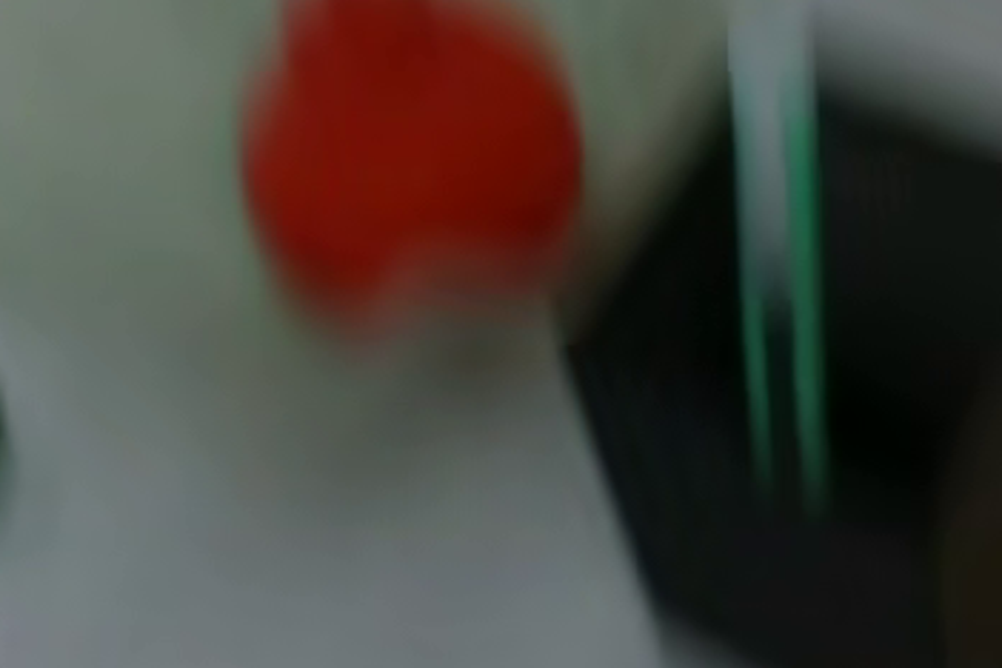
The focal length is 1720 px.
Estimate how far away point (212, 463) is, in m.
0.449
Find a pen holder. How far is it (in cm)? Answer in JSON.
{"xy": [897, 603], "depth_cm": 30.2}
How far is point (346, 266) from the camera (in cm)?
41.7
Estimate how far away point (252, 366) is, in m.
0.464
